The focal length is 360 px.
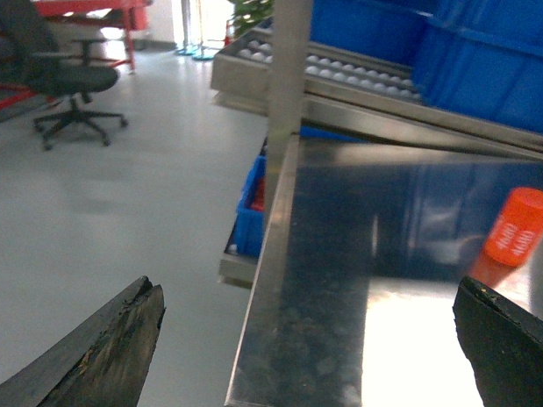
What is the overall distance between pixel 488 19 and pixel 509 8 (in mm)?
36

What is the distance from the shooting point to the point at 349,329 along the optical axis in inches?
12.70

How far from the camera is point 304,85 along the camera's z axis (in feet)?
2.419

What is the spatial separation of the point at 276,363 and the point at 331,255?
0.162 metres

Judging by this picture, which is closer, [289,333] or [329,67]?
[289,333]

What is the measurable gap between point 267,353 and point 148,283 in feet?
0.721

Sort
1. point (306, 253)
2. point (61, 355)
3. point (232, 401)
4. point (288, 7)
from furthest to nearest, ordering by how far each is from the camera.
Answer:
point (288, 7) → point (306, 253) → point (232, 401) → point (61, 355)

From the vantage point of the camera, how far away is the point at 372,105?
0.735 meters

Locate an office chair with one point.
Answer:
[67, 80]

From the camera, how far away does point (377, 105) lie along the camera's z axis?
2.410ft

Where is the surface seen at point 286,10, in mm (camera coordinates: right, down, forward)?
(25, -330, 602)

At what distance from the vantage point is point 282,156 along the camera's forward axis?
2.485ft

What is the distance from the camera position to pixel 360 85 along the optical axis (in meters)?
0.927

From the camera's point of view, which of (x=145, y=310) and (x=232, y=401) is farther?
(x=232, y=401)

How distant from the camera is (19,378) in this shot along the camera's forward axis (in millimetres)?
64

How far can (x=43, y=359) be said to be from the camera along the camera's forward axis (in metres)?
0.070

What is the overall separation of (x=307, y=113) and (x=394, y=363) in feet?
1.734

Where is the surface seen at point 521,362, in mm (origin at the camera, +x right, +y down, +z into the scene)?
(54, 34, 73)
